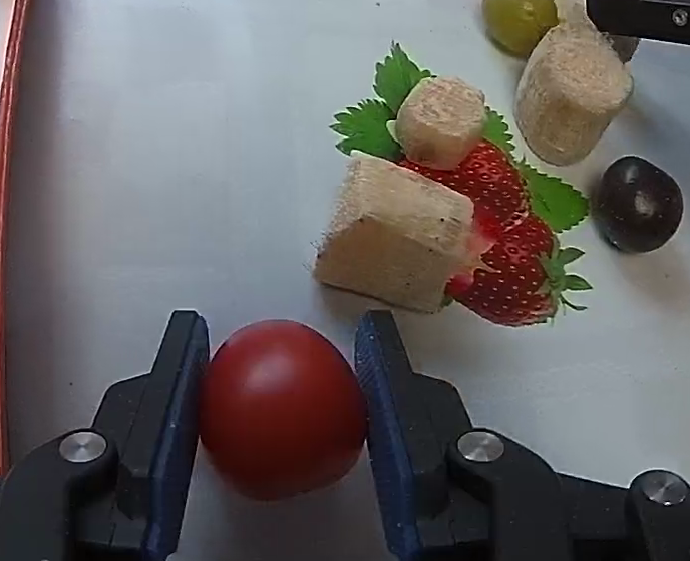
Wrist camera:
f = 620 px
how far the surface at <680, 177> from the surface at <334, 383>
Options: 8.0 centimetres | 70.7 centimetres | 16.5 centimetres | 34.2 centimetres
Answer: 16.5 centimetres
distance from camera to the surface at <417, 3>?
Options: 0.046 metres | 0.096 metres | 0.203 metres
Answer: 0.203 metres
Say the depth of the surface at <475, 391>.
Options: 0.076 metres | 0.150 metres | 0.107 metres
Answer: 0.150 metres
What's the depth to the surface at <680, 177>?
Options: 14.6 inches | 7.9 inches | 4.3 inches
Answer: 7.9 inches
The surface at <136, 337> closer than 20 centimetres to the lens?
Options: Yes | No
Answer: Yes
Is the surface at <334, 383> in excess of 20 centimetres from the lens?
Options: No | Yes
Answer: No
